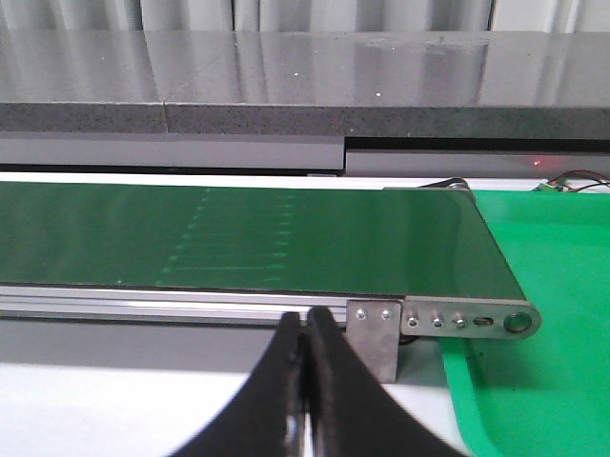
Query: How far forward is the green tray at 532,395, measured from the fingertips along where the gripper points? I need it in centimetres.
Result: 15.1 cm
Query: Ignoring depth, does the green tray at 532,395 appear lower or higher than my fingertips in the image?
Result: lower
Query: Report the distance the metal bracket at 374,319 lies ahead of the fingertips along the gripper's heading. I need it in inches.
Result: 6.2 in
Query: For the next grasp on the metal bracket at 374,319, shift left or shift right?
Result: right
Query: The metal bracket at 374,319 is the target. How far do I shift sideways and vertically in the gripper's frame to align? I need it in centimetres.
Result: right by 4.1 cm and down by 9.4 cm
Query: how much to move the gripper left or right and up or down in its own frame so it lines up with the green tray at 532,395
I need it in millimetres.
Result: right by 145 mm and down by 145 mm
